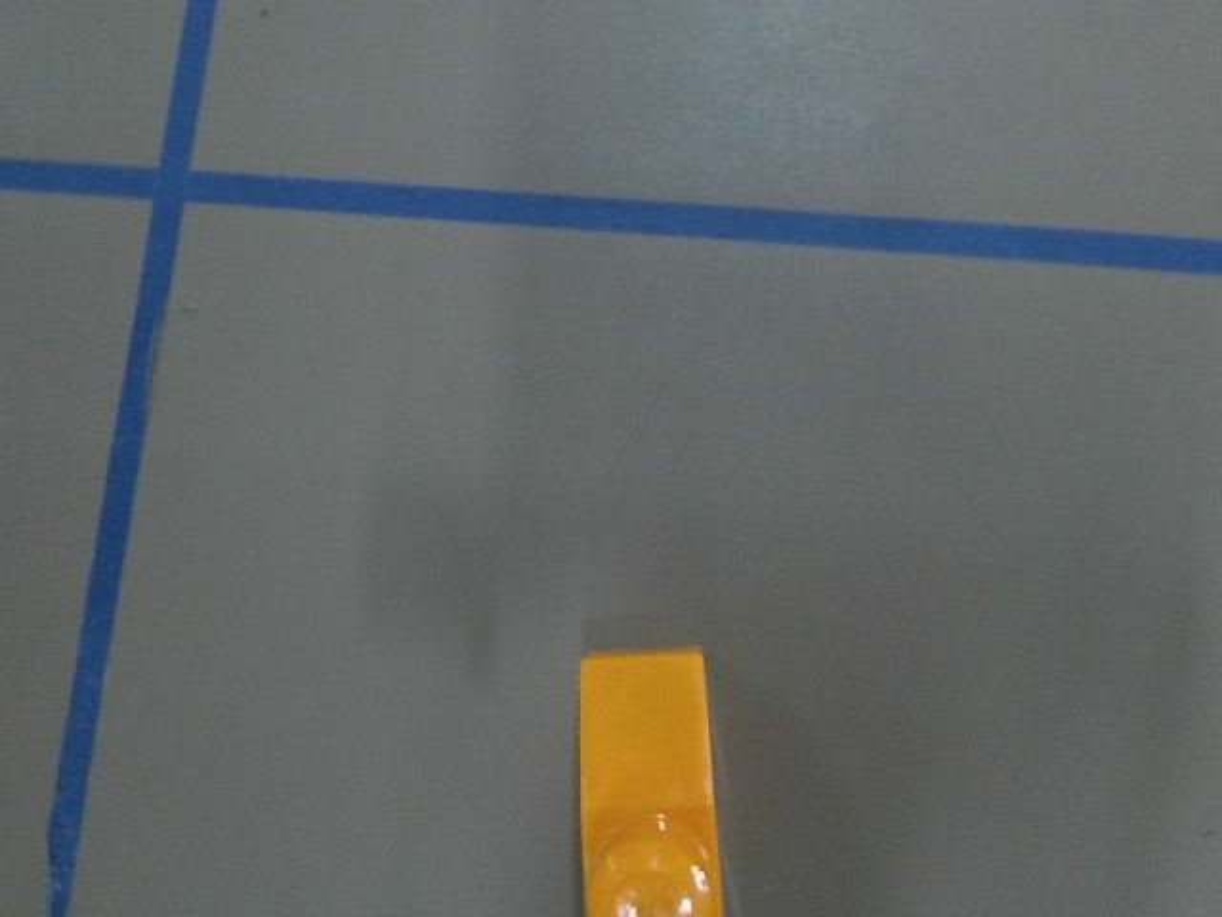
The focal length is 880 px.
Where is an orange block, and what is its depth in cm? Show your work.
Pixel: (650, 747)
Edges: (581, 788), (713, 782)
Size in pixels = sqrt((713 - 581)^2 + (788 - 782)^2) = 132 px
Physical size: about 3.0 cm
Distance from the camera = focal length * physical size / size in pixels = 880 * 3.0 / 132 = 20.0 cm
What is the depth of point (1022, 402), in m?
0.241
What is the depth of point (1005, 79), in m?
0.250
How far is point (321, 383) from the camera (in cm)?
25.6
